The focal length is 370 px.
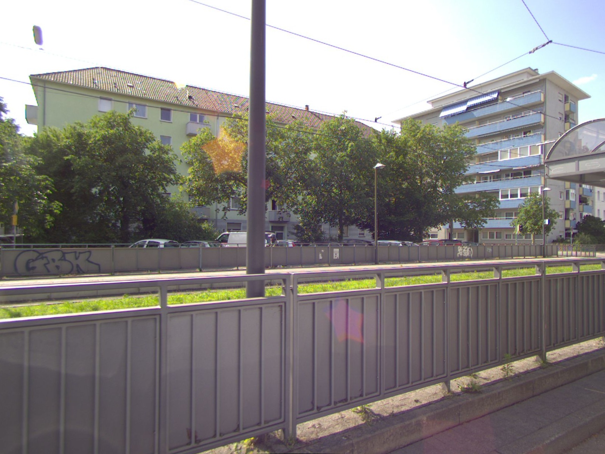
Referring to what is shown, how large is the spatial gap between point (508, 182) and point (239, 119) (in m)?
59.0

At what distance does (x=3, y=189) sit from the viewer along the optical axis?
1648 centimetres

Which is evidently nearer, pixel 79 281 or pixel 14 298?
pixel 14 298

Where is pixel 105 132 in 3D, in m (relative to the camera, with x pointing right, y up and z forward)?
(-11.25, 5.17, 21.23)

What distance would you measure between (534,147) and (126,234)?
168ft

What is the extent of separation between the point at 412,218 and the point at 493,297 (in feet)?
106

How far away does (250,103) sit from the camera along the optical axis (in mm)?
2195

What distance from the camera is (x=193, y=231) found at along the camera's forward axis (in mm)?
25401

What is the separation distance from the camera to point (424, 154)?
37046 millimetres

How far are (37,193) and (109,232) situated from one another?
4.35 meters

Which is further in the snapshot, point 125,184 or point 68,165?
point 125,184

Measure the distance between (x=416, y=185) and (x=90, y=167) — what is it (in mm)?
25971

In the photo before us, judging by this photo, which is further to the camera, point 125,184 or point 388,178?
point 388,178

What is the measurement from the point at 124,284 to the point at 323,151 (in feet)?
77.0

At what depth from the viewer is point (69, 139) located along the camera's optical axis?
21098 millimetres

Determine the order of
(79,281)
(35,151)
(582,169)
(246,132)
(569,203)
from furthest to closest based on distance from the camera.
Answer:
(569,203) → (35,151) → (79,281) → (582,169) → (246,132)

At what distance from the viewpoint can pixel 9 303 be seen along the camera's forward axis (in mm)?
7891

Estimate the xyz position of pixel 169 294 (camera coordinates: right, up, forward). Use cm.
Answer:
(-324, -158, 908)

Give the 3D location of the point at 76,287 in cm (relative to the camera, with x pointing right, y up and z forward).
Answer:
(-567, -146, 929)

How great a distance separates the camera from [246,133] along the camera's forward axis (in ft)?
7.14

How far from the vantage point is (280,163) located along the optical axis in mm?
26060

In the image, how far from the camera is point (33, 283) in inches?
347

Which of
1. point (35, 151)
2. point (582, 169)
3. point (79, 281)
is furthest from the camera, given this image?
point (35, 151)
